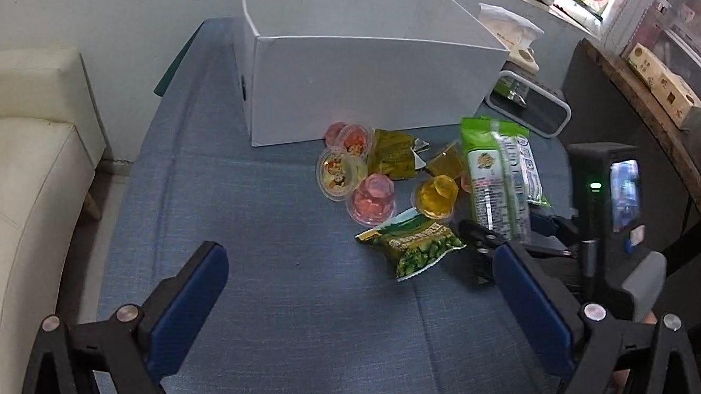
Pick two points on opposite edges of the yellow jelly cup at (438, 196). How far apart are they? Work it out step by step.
Actual size ≈ 4.0 cm
Edges: (416, 191), (456, 201)
Size in pixels = √((456 - 416)² + (201 - 191)²) = 41 px
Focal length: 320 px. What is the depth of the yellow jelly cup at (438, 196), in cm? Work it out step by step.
Depth = focal length · actual size / size in pixels = 320 · 4.0 / 41 = 31.2 cm
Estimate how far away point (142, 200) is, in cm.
22.7
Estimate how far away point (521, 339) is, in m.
0.228
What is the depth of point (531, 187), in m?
0.340
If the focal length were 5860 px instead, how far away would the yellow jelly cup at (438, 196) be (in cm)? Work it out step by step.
Depth = focal length · actual size / size in pixels = 5860 · 4.0 / 41 = 571.7 cm
